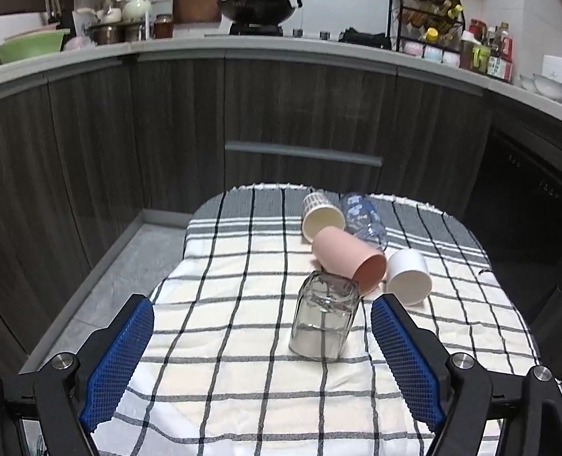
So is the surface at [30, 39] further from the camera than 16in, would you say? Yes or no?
yes
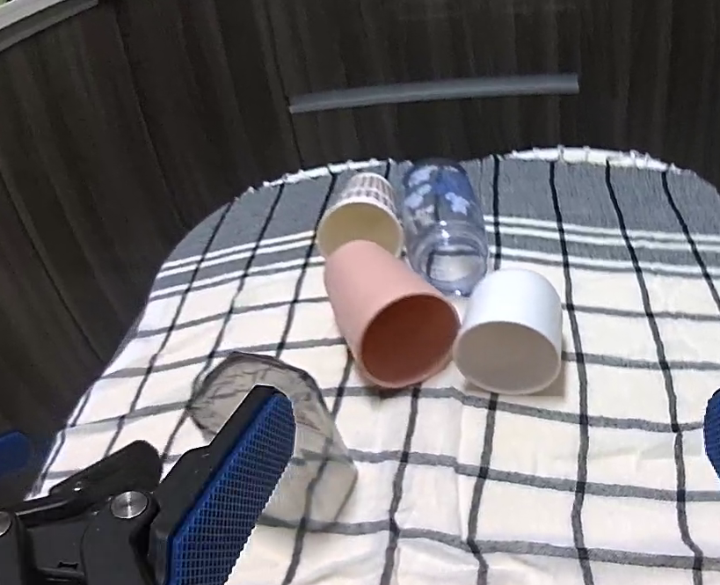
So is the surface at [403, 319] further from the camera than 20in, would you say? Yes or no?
no
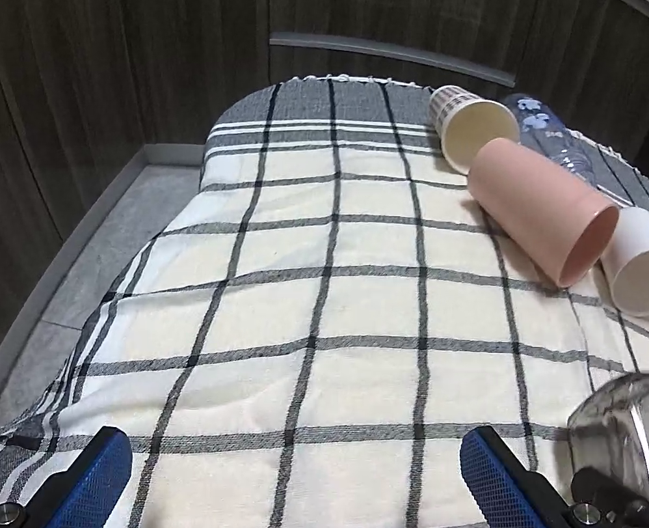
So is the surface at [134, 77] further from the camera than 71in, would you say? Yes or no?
no
